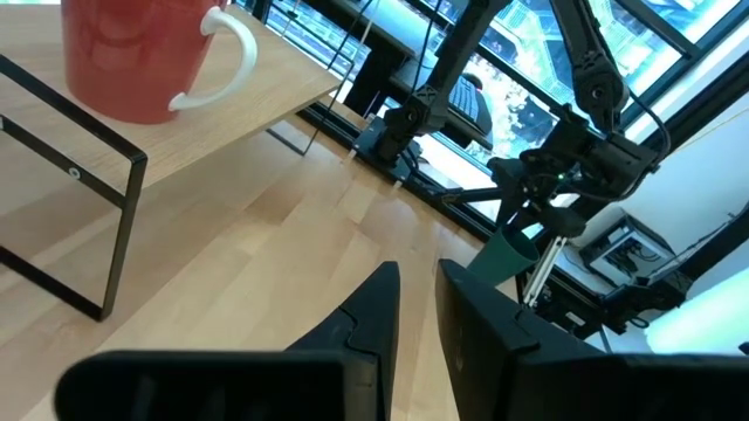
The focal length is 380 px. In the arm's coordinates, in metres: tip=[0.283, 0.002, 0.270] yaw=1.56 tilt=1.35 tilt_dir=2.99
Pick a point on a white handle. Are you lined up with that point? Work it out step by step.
White handle: pixel (217, 18)
Going straight down, the gripper lands: below the image
Offset right in the image ≈ -0.121 m
Offset up in the image ≈ 0.195 m
Image right, in the arm's axes = (cos(yaw), sin(yaw)) = (cos(1.56), sin(1.56)) = (0.011, 1.000)
Image up, in the arm's axes = (-sin(yaw), cos(yaw)) = (-1.000, 0.011)
Move = offset right · image right + offset up · image up = -0.121 · (0.011, 1.000) + 0.195 · (-1.000, 0.011) = (-0.196, -0.119) m
New position = tip + move = (0.283, 0.002) + (-0.196, -0.119) = (0.087, -0.117) m
Distance to move = √((-0.196)² + (-0.119)²) = 0.229 m
Lined up (within 0.02 m)? 0.229 ≥ 0.02, so no
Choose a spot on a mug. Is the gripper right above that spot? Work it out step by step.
Mug: pixel (136, 41)
Going straight down, the gripper lands: below the image
Offset right in the image ≈ -0.154 m
Offset up in the image ≈ 0.175 m
Image right, in the arm's axes = (cos(yaw), sin(yaw)) = (cos(1.56), sin(1.56)) = (0.011, 1.000)
Image up, in the arm's axes = (-sin(yaw), cos(yaw)) = (-1.000, 0.011)
Move = offset right · image right + offset up · image up = -0.154 · (0.011, 1.000) + 0.175 · (-1.000, 0.011) = (-0.177, -0.152) m
New position = tip + move = (0.283, 0.002) + (-0.177, -0.152) = (0.106, -0.150) m
Distance to move = √((-0.177)² + (-0.152)²) = 0.233 m
Lined up (within 0.02 m)? 0.233 ≥ 0.02, so no
